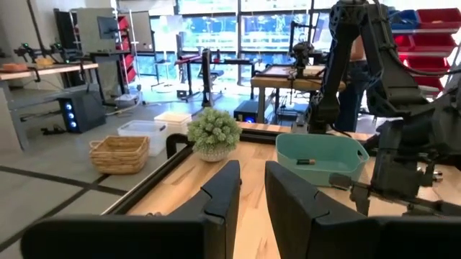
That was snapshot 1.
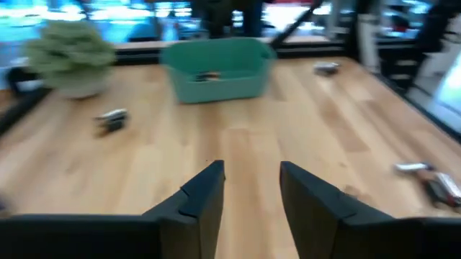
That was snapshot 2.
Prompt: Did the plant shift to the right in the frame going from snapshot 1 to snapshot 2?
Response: No.

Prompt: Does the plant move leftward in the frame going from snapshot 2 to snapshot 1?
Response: No.

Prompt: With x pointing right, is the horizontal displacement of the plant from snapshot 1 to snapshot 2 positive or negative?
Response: Negative.

